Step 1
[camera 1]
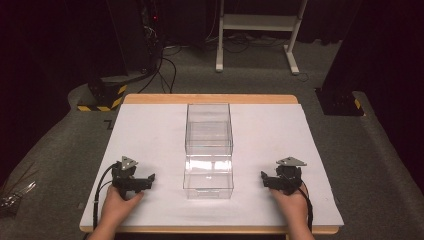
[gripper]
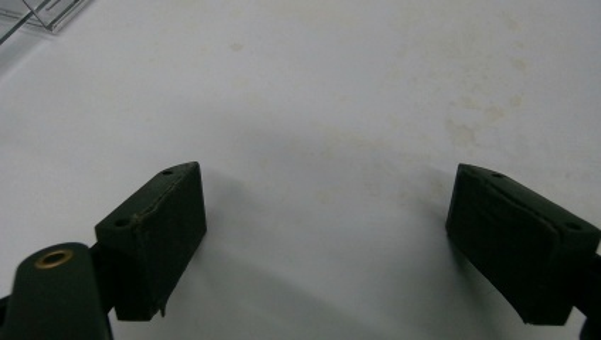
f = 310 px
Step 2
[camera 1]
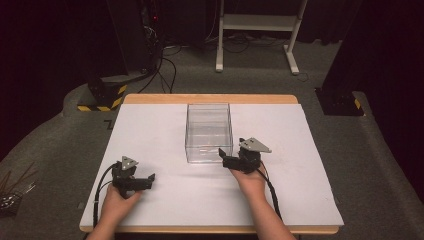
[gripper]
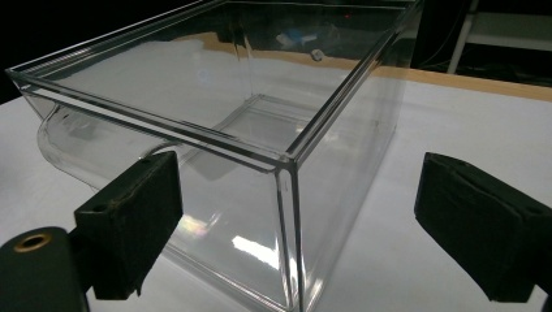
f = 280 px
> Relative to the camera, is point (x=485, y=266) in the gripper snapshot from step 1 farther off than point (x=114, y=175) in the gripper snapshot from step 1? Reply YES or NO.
NO
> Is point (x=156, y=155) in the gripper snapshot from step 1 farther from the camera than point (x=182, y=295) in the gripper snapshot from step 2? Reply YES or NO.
NO
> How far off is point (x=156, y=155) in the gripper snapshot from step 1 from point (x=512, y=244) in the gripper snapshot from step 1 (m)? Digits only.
0.116
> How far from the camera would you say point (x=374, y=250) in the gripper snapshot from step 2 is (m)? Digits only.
0.170
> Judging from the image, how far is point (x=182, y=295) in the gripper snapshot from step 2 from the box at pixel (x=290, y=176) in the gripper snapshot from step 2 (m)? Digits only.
0.134
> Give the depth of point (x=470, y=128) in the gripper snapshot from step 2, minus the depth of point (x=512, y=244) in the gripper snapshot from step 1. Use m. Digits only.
0.178
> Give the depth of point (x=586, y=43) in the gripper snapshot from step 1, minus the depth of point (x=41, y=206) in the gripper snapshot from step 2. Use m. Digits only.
-0.072
